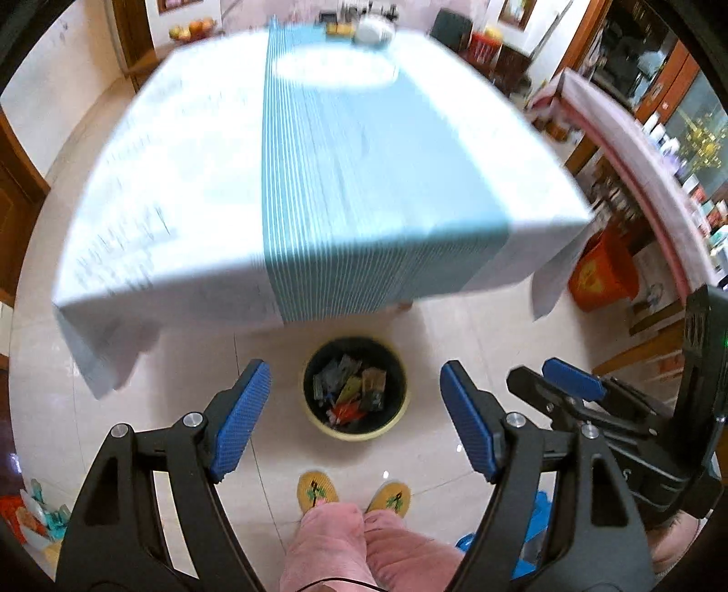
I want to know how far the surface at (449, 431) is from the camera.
roughly 786 millimeters
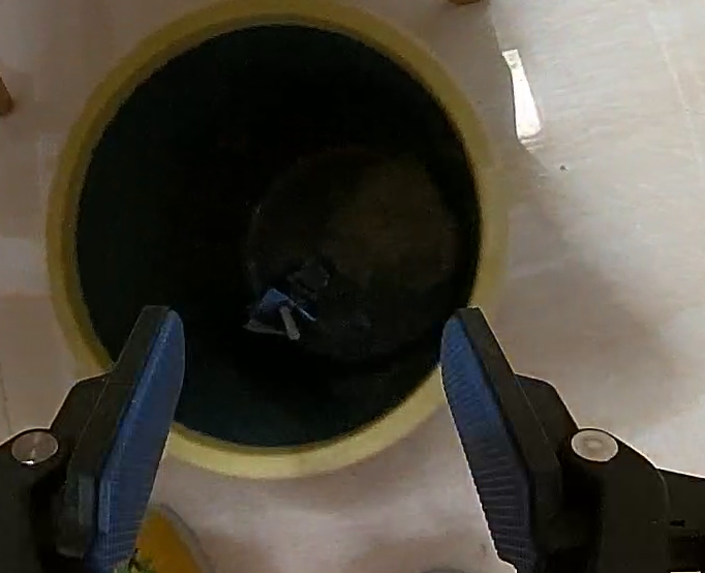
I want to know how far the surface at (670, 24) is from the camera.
roughly 329 millimeters
